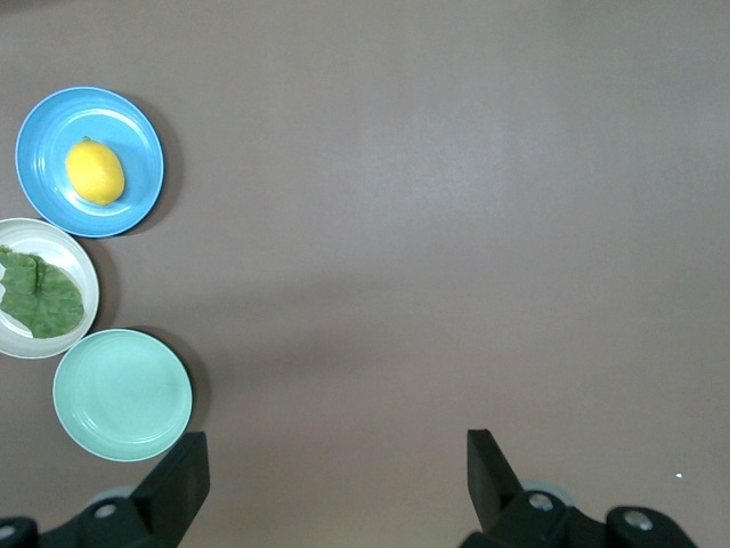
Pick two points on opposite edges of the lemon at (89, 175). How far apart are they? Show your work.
Real size ≈ 6.6 cm
Edge pixels: (73, 187), (117, 156)
Apparent size = √((117 − 73)² + (187 − 156)²) = 54 px
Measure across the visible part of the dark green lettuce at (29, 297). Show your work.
Real size ≈ 9.2 cm
Edge pixels: (14, 316), (54, 266)
Apparent size = √((54 − 14)² + (316 − 266)²) = 64 px
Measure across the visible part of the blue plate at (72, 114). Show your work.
Real size ≈ 19.8 cm
Edge pixels: (90, 87), (90, 236)
Apparent size = 236 − 87 = 149 px
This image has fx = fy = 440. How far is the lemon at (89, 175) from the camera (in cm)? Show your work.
Depth = focal length × real size ÷ apparent size = 440 × 6.6 ÷ 54 = 53.8 cm
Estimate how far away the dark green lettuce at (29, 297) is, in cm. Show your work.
Depth = focal length × real size ÷ apparent size = 440 × 9.2 ÷ 64 = 63.2 cm
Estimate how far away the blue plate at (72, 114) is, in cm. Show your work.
Depth = focal length × real size ÷ apparent size = 440 × 19.8 ÷ 149 = 58.5 cm
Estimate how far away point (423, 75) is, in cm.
60.1
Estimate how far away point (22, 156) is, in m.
0.586
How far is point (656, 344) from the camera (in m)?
0.649
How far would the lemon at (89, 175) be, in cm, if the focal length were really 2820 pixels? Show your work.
Depth = focal length × real size ÷ apparent size = 2820 × 6.6 ÷ 54 = 344.7 cm
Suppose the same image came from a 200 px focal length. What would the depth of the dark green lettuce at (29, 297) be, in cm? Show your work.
Depth = focal length × real size ÷ apparent size = 200 × 9.2 ÷ 64 = 28.7 cm
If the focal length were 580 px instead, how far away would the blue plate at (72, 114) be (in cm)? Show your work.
Depth = focal length × real size ÷ apparent size = 580 × 19.8 ÷ 149 = 77.1 cm
